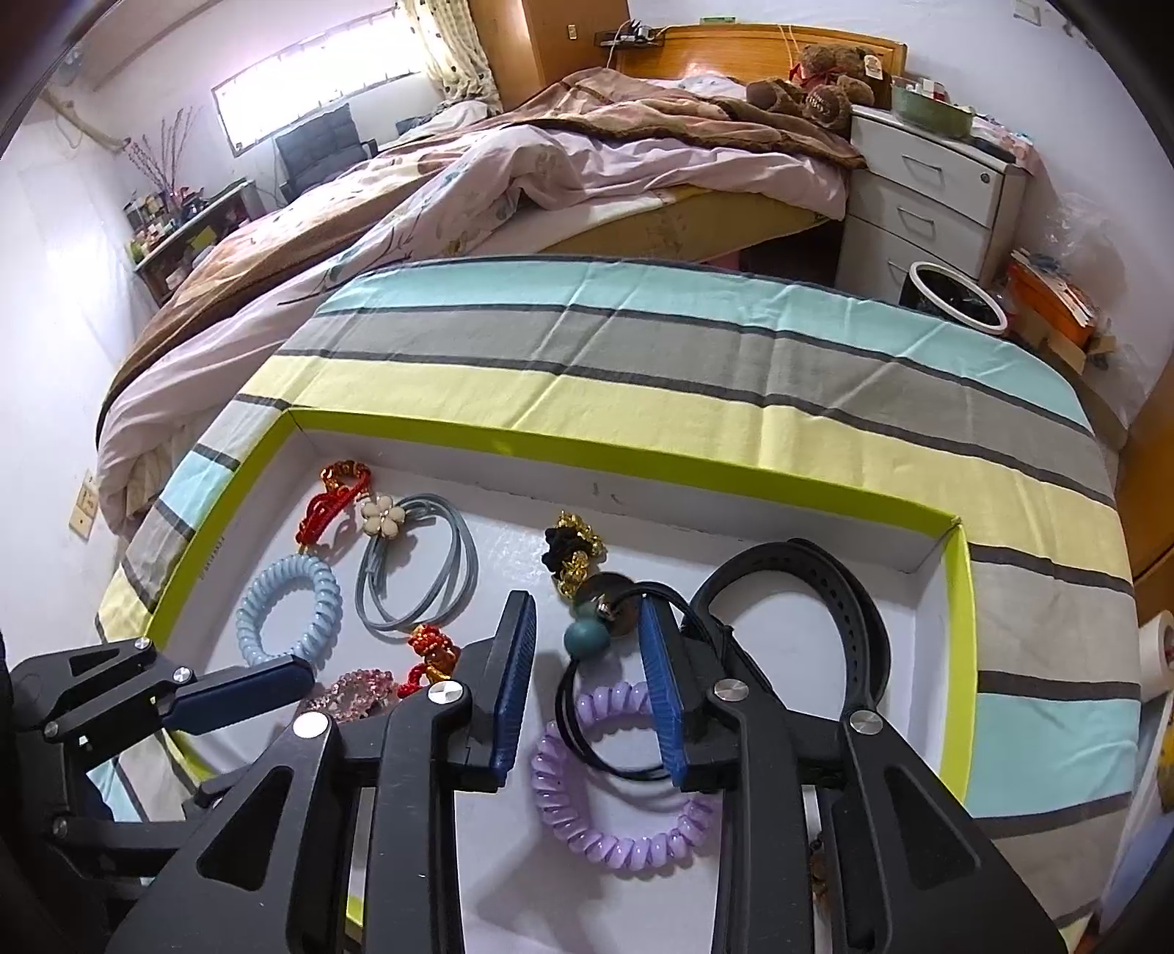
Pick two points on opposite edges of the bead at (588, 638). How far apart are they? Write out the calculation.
Physical size ≈ 1.3 cm
Opposite edges: (563, 639), (609, 638)
Size in the image = √((609 - 563)² + (639 - 638)²) = 46 px
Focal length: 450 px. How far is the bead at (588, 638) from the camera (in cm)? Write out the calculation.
Depth = focal length · physical size / size in the image = 450 · 1.3 / 46 = 12.7 cm
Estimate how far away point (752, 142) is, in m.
0.698
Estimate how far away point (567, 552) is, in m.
0.137
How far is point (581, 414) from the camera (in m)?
0.193
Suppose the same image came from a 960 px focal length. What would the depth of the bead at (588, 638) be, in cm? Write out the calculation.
Depth = focal length · physical size / size in the image = 960 · 1.3 / 46 = 27.1 cm
